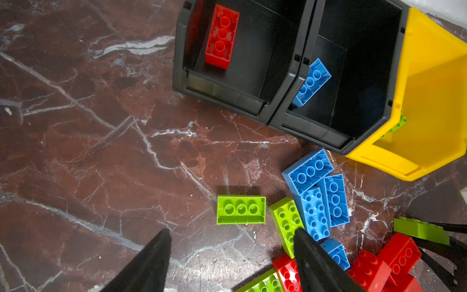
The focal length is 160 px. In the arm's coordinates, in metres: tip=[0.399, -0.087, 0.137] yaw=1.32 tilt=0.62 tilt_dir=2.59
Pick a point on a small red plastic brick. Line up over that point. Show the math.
Small red plastic brick: pixel (219, 46)
Where the gripper would land: (212, 198)
Gap right in the image: about 0.003 m
Gap up in the image: about 0.181 m
Image right, in the arm's axes = (cos(yaw), sin(yaw)) = (cos(1.32), sin(1.32)) = (0.248, 0.969)
Image up, in the arm's axes = (-sin(yaw), cos(yaw)) = (-0.969, 0.248)
Move = gap right * image right + gap up * image up = 0.003 * (0.248, 0.969) + 0.181 * (-0.969, 0.248) = (-0.175, 0.048) m
New position = tip + move = (0.399, -0.087) + (-0.175, 0.048) = (0.224, -0.039) m
Distance to move = sqrt((-0.175)^2 + 0.048^2) = 0.181 m
Lined up before the move (within 0.02 m)? 0.181 >= 0.02, so no
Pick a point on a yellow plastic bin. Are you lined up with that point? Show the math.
Yellow plastic bin: pixel (414, 150)
Where the gripper would land: (212, 198)
Gap right in the image: about 0.292 m
Gap up in the image: about 0.060 m
Image right, in the arm's axes = (cos(yaw), sin(yaw)) = (cos(1.32), sin(1.32)) = (0.248, 0.969)
Image up, in the arm's axes = (-sin(yaw), cos(yaw)) = (-0.969, 0.248)
Move = gap right * image right + gap up * image up = 0.292 * (0.248, 0.969) + 0.060 * (-0.969, 0.248) = (0.014, 0.298) m
New position = tip + move = (0.399, -0.087) + (0.014, 0.298) = (0.413, 0.211) m
Distance to move = sqrt(0.014^2 + 0.298^2) = 0.298 m
Lined up (within 0.02 m)? 0.298 >= 0.02, so no
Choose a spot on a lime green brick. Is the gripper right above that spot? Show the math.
Lime green brick: pixel (282, 210)
Where the gripper would land: (212, 198)
Gap right in the image: about 0.089 m
Gap up in the image: about -0.014 m
Image right, in the arm's axes = (cos(yaw), sin(yaw)) = (cos(1.32), sin(1.32)) = (0.248, 0.969)
Image up, in the arm's axes = (-sin(yaw), cos(yaw)) = (-0.969, 0.248)
Move = gap right * image right + gap up * image up = 0.089 * (0.248, 0.969) + (-0.014) * (-0.969, 0.248) = (0.036, 0.083) m
New position = tip + move = (0.399, -0.087) + (0.036, 0.083) = (0.435, -0.004) m
Distance to move = sqrt(0.036^2 + 0.083^2) = 0.090 m
Lined up (within 0.02 m)? 0.090 >= 0.02, so no
